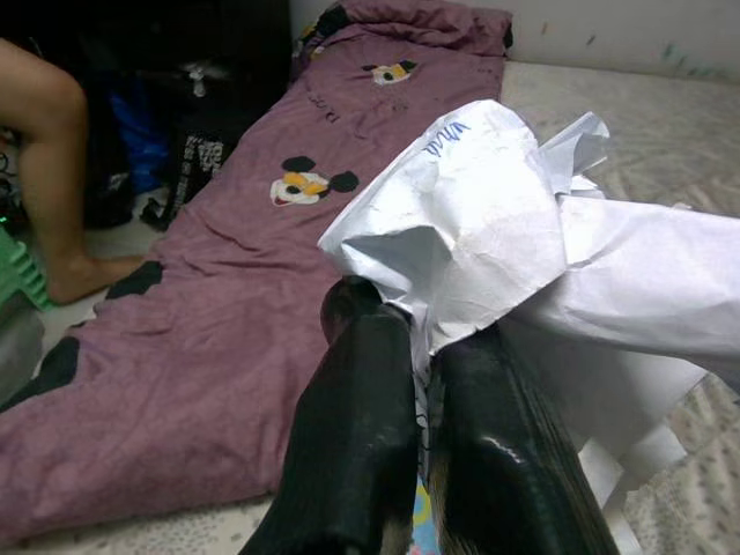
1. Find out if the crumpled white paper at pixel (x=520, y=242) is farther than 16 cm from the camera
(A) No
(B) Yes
(A) No
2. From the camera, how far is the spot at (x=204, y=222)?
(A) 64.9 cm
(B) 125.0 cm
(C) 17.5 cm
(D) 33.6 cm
(A) 64.9 cm
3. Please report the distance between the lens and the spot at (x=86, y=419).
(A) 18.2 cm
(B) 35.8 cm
(B) 35.8 cm
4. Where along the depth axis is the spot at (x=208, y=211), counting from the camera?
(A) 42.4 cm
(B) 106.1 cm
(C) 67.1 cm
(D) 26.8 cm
(C) 67.1 cm
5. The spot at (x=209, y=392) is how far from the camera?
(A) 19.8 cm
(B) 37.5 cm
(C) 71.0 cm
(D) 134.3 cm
(B) 37.5 cm
